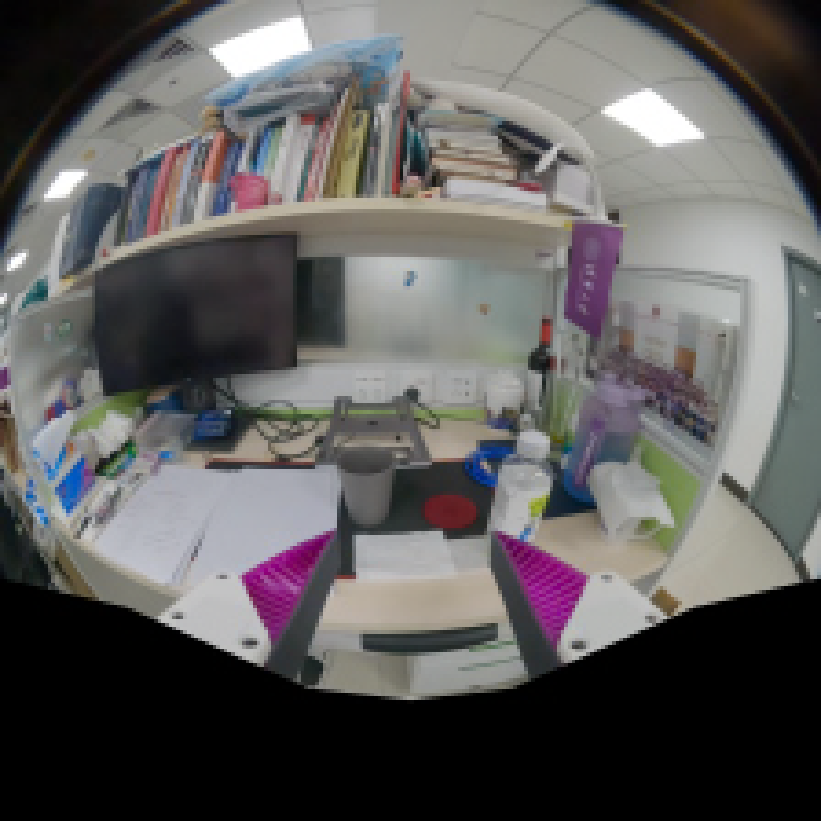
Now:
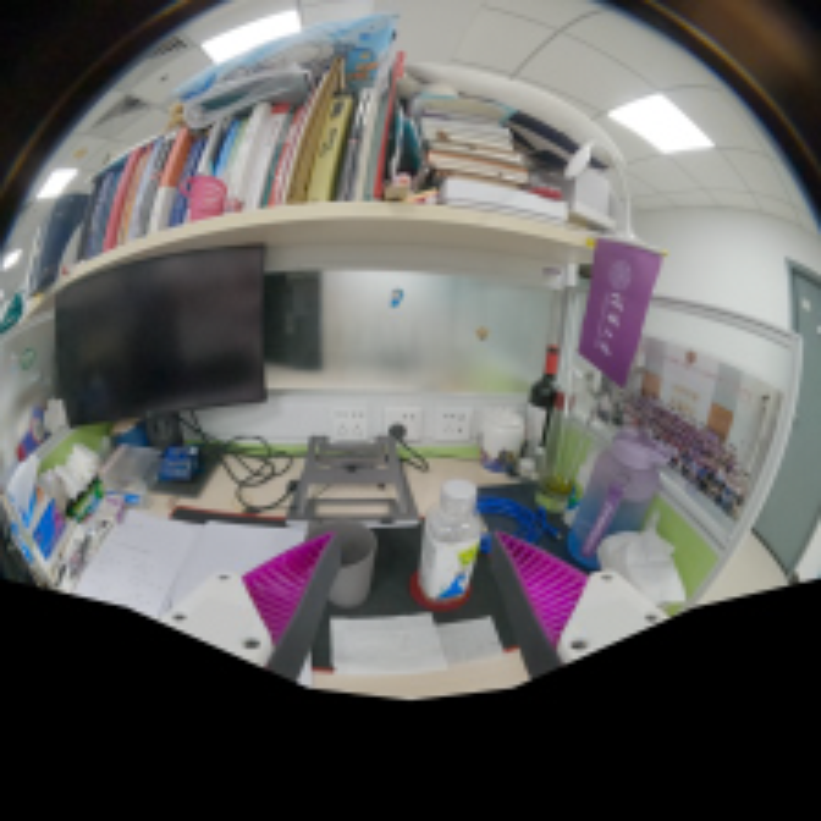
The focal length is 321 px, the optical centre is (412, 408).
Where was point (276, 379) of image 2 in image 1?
[304, 350]
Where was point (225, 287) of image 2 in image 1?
[262, 268]
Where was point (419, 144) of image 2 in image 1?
[426, 151]
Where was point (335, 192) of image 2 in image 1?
[359, 189]
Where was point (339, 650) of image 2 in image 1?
[360, 559]
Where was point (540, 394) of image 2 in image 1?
[537, 360]
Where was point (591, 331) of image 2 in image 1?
[573, 297]
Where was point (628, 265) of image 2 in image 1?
[598, 240]
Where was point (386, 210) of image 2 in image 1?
[400, 204]
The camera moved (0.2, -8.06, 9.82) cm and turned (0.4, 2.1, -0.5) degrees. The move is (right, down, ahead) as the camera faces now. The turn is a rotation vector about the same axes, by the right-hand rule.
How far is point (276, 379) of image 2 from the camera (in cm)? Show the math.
Same point in image 1: (304, 350)
Lens distortion: too large to triangulate
Depth ≈ 67.4 cm
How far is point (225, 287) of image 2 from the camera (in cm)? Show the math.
Same point in image 1: (262, 268)
Lens distortion: too large to triangulate
Depth ≈ 50.2 cm
